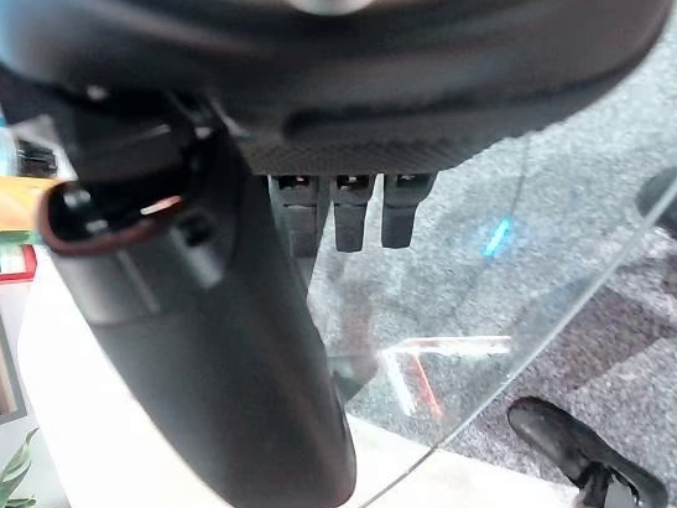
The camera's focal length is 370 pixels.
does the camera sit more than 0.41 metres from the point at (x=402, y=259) Yep
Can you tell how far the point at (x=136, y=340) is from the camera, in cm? Depth: 6 centimetres.
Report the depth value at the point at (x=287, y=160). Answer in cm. I'd estimate 8 centimetres.
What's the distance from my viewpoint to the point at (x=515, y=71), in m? Approximately 0.05 metres.
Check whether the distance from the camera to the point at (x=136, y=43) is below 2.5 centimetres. Nope
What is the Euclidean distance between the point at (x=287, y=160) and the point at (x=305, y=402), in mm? Estimated: 52 millimetres.
